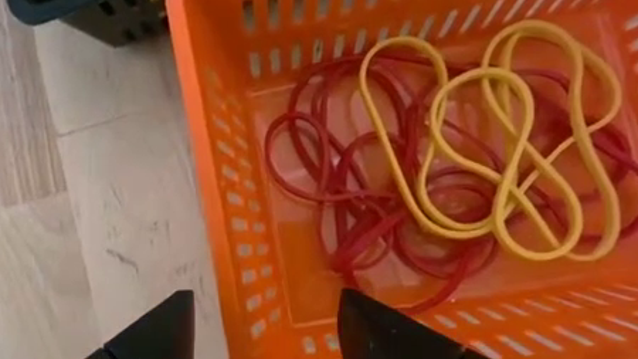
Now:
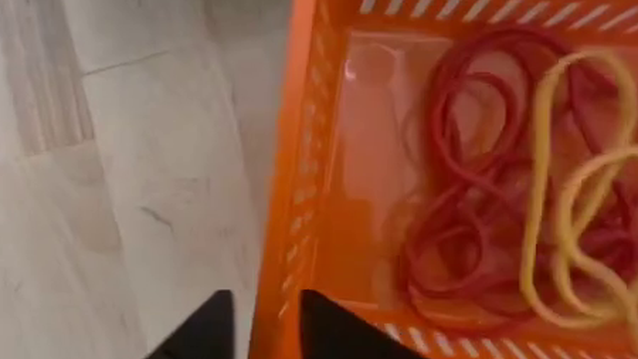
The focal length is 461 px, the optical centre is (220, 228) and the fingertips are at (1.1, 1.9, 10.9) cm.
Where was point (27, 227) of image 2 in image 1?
[1, 273]
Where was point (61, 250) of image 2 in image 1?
[32, 294]
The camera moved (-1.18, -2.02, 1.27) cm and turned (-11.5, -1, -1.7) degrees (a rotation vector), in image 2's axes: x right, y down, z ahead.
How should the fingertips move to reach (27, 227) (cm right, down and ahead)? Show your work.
Same point in image 1: (1, 273)
Lens distortion: small
With the camera's turn undone = (1, 273) rotated by (11.5, 1, 1.7) degrees = (11, 174)
Shift in y = 174 - 227 = -53 px
Pixels from centre = 174 - 228 = -54 px
Depth = (focal length · move down - pixels from centre · move ahead) / shift = (461 · (-2.02) - (-54) · 1.27) / (-53) = (-931.22 - (-68.58)) / (-53) = -862.64 / (-53) = 16.3 cm
Right of the camera = (x - centre x) · depth / focal length = (27 - 220) · 16.3 / 461 = -6.8 cm
Down from the camera = (y - centre y) · depth / focal length = (227 - 228) · 16.3 / 461 = 0.0 cm
From the fingertips = (right, down, depth) - fingertips = (-6.8, 0.0, 16.3) - (1.1, 1.9, 10.9) = (-7.9, -1.9, 5.4) cm
Between the fingers? no
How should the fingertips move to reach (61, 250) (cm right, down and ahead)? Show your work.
Same point in image 1: (32, 294)
Lens distortion: small
With the camera's turn undone = (32, 294) rotated by (11.5, 1, 1.7) degrees = (42, 195)
Shift in y = 195 - 250 = -55 px
Pixels from centre = 195 - 228 = -33 px
Depth = (focal length · move down - pixels from centre · move ahead) / shift = (461 · (-2.02) - (-33) · 1.27) / (-55) = (-931.22 - (-41.91)) / (-55) = -889.31 / (-55) = 16.2 cm
Right of the camera = (x - centre x) · depth / focal length = (61 - 220) · 16.2 / 461 = -5.6 cm
Down from the camera = (y - centre y) · depth / focal length = (250 - 228) · 16.2 / 461 = 0.8 cm
From the fingertips = (right, down, depth) - fingertips = (-5.6, 0.8, 16.2) - (1.1, 1.9, 10.9) = (-6.7, -1.1, 5.3) cm
Between the fingers? no
